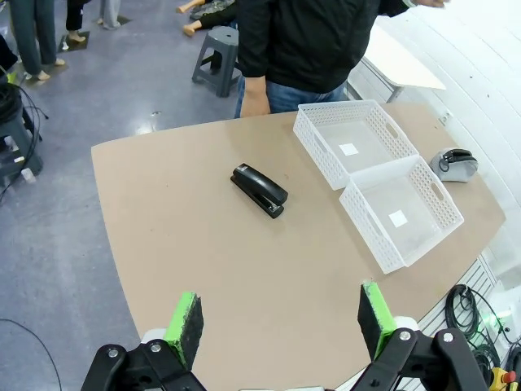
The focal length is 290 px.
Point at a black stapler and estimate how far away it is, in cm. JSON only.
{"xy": [258, 189], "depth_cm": 54.0}
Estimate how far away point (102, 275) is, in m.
1.24
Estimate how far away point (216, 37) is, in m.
1.67
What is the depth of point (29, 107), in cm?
153.2
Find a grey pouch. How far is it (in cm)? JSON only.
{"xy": [454, 165], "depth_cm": 76.9}
